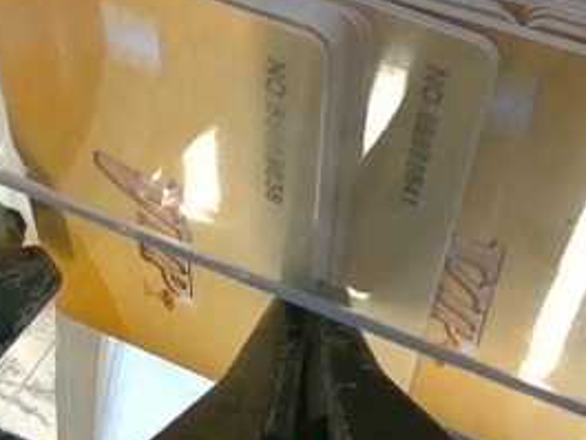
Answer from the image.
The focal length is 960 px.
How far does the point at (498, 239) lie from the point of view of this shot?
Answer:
approximately 13 cm
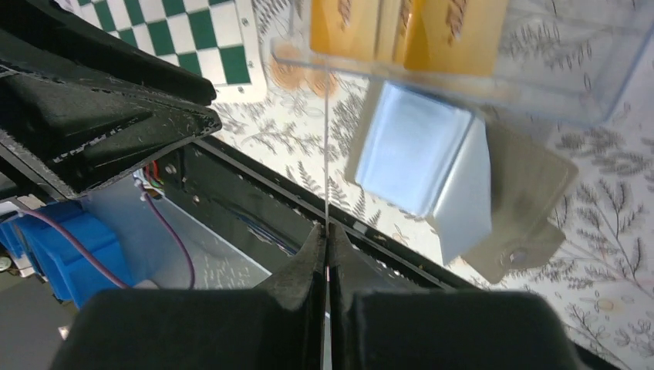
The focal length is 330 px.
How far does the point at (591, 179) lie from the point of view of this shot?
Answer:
approximately 21 cm
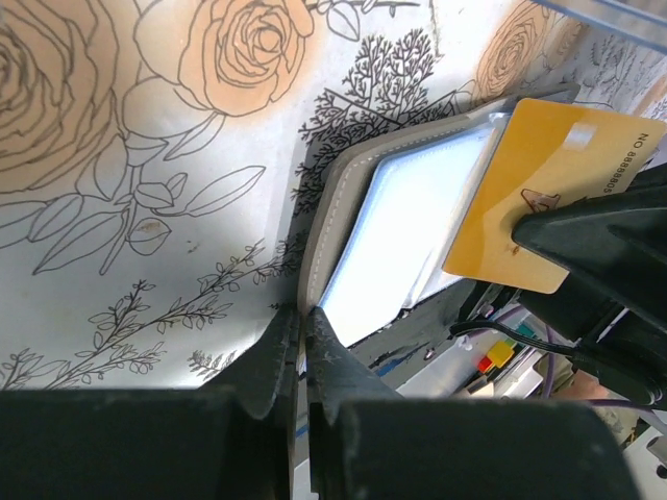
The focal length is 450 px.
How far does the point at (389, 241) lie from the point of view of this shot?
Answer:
approximately 15 cm
